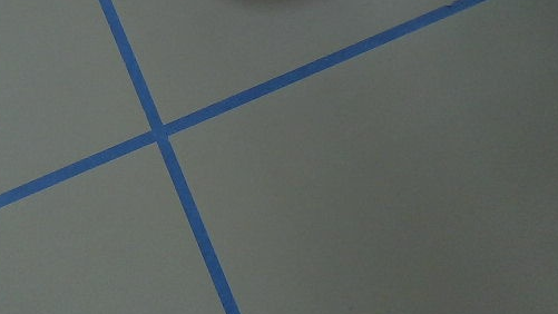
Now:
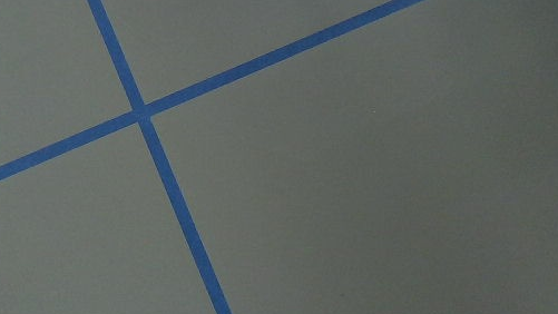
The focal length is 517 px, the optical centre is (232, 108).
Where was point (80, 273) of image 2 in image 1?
[102, 285]
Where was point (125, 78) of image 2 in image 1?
[144, 100]
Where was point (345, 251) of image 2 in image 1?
[355, 265]
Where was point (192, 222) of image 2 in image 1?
[207, 237]
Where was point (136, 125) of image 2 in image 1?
[155, 144]
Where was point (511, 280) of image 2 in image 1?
[517, 295]
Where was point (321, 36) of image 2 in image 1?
[330, 59]
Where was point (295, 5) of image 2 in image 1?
[306, 30]
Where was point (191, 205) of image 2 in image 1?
[206, 221]
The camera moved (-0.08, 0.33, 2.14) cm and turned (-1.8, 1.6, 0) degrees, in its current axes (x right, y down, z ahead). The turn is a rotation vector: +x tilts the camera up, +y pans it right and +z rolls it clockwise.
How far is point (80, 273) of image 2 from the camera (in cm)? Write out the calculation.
Same point in image 1: (102, 285)
Lens distortion: small
Corrected for the turn = (102, 285) rotated by (1.8, -1.6, 0) degrees = (88, 268)
Shift in x = 88 - 80 = 8 px, too small to triangulate
Depth ≈ 38.1 cm
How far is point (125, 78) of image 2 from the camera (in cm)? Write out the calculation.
Same point in image 1: (144, 100)
Lens distortion: small
Corrected for the turn = (144, 100) rotated by (1.8, -1.6, 0) degrees = (129, 84)
Shift in y = 84 - 78 = 6 px, too small to triangulate
Depth ≈ 40.7 cm
